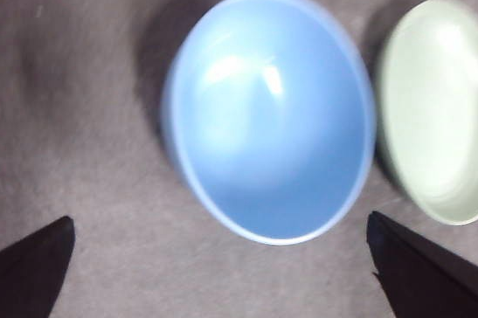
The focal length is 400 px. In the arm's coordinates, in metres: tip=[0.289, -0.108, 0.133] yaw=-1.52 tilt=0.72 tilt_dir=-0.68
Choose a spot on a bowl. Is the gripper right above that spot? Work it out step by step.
Bowl: pixel (273, 116)
Going straight down, the gripper lands at: (121, 210)
Error right in the image ≈ 0.098 m
Error up in the image ≈ 0.059 m
Image right, in the arm's axes = (cos(yaw), sin(yaw)) = (cos(-1.52), sin(-1.52)) = (0.051, -0.999)
Image up, in the arm's axes = (-sin(yaw), cos(yaw)) = (0.999, 0.051)
Move = error right * image right + error up * image up = 0.098 * (0.051, -0.999) + 0.059 * (0.999, 0.051) = (0.064, -0.095) m
Target = tip + move = (0.289, -0.108) + (0.064, -0.095) = (0.353, -0.203) m
Length of the move = sqrt(0.064^2 + (-0.095)^2) = 0.115 m
Lined up (within 0.02 m)? 0.115 >= 0.02, so no
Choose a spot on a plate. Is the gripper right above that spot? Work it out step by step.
Plate: pixel (439, 107)
Going straight down, the gripper lands at: (121, 210)
Error right in the image ≈ 0.300 m
Error up in the image ≈ 0.087 m
Image right, in the arm's axes = (cos(yaw), sin(yaw)) = (cos(-1.52), sin(-1.52)) = (0.051, -0.999)
Image up, in the arm's axes = (-sin(yaw), cos(yaw)) = (0.999, 0.051)
Move = error right * image right + error up * image up = 0.300 * (0.051, -0.999) + 0.087 * (0.999, 0.051) = (0.102, -0.295) m
Target = tip + move = (0.289, -0.108) + (0.102, -0.295) = (0.391, -0.403) m
Length of the move = sqrt(0.102^2 + (-0.295)^2) = 0.312 m
Lined up (within 0.02 m)? 0.312 >= 0.02, so no
